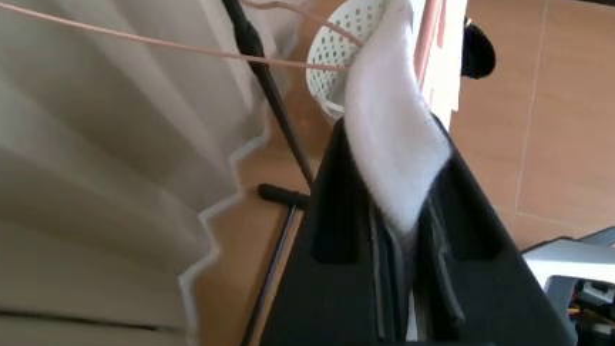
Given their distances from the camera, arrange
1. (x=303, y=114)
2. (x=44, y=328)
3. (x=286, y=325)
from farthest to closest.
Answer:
(x=303, y=114)
(x=44, y=328)
(x=286, y=325)

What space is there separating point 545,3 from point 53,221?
1.59 meters

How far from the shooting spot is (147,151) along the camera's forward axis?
1.01 m

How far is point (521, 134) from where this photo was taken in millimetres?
1363

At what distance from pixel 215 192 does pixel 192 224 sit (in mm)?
120

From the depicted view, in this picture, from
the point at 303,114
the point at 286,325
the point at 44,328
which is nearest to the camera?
the point at 286,325

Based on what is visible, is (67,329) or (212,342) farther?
(212,342)

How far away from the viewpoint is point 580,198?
125.8 cm

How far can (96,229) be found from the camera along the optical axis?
89.2cm

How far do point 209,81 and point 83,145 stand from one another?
1.352 ft

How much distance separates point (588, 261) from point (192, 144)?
0.94 metres

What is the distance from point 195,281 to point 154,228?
36.4cm

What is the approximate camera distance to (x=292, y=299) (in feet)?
0.26

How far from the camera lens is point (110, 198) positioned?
89.2 centimetres

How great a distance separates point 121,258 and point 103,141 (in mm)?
260

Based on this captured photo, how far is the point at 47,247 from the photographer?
0.79m

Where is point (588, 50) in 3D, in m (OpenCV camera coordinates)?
(0.933, -0.405, 1.420)

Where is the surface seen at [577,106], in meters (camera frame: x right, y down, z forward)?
(0.847, -0.209, 1.359)

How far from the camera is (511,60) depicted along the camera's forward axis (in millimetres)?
1460

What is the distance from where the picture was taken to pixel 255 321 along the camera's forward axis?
1.30 m

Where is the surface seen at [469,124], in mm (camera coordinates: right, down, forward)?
(511, -153, 1407)

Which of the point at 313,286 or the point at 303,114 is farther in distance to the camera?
the point at 303,114

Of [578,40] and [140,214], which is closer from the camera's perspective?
[140,214]
